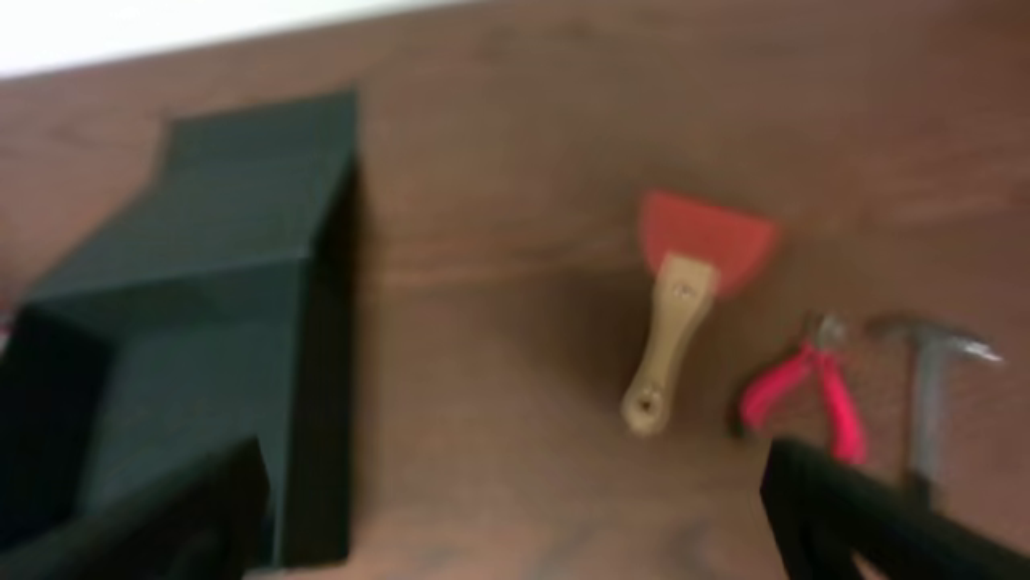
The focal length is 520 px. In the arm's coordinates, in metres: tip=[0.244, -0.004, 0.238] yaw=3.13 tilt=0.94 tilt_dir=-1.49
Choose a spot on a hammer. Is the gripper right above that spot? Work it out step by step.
Hammer: pixel (935, 339)
Going straight down, the gripper lands at: (561, 548)
Offset right in the image ~ 0.252 m
Offset up in the image ~ 0.124 m
Image right, in the arm's axes = (cos(yaw), sin(yaw)) = (cos(3.13), sin(3.13)) = (-1.000, 0.012)
Image up, in the arm's axes = (-sin(yaw), cos(yaw)) = (-0.012, -1.000)
Move = offset right * image right + offset up * image up = 0.252 * (-1.000, 0.012) + 0.124 * (-0.012, -1.000) = (-0.253, -0.121) m
Target = tip + move = (0.244, -0.004) + (-0.253, -0.121) = (-0.009, -0.125) m
Length of the move = sqrt((-0.253)**2 + (-0.121)**2) = 0.280 m
Lined up (within 0.02 m)? 0.280 >= 0.02, so no
